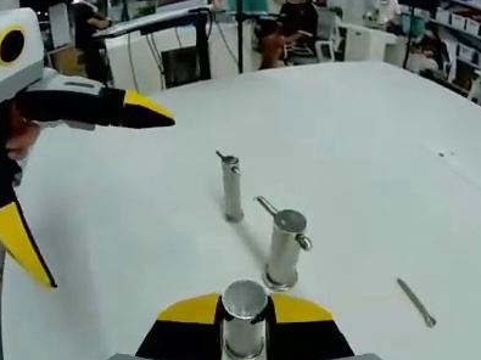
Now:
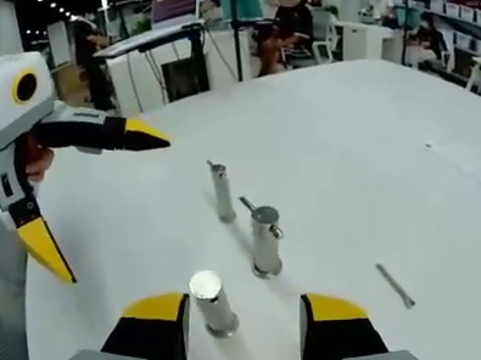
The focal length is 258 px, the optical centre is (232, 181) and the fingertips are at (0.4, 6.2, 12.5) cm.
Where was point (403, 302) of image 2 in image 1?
[424, 321]
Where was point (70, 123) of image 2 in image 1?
[60, 92]
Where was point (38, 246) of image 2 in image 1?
[8, 238]
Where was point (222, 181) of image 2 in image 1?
[234, 176]
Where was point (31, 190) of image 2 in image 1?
[16, 170]
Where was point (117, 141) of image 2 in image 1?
[113, 116]
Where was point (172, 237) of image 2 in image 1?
[171, 235]
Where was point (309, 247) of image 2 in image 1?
[328, 256]
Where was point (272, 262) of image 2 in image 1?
[288, 273]
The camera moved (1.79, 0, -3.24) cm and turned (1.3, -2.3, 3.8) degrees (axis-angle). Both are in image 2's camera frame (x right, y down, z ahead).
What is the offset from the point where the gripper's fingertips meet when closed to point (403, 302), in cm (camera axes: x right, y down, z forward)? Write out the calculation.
In image 1: (424, 321)
Lens distortion: too large to triangulate
Depth by eye ≈ 16.0 cm
Right of the camera ≈ 14.0 cm
Down from the camera ≈ 10.0 cm
From the fingertips = (right, down, depth) - fingertips = (14.0, 10.0, 16.0) - (0.4, 6.2, 12.5) = (13.6, 3.8, 3.5) cm
Is that point where the fingertips would close? no
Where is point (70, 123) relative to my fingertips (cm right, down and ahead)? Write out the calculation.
In image 1: (60, 92)
Lens distortion: noticeable, but triangulation still works here
Without the rotation = (60, 92) rotated by (-1.3, 2.3, -3.8) degrees = (71, 112)
Shift in y = 112 - 123 = -11 px
Pixels from centre = 112 - 181 = -69 px
Depth = (focal length * move down - pixels from centre * move ahead) / shift = (258 * 0 - (-69) * (-3.24)) / (-11) = (0 - 223.56) / (-11) = -223.56 / (-11) = 20.3 cm
Right of the camera ≈ -15.2 cm
Down from the camera ≈ -5.5 cm
From the fingertips = (right, down, depth) - fingertips = (-15.2, -5.5, 20.3) - (0.4, 6.2, 12.5) = (-15.6, -11.7, 7.8) cm
Is that point where the fingertips would close? no
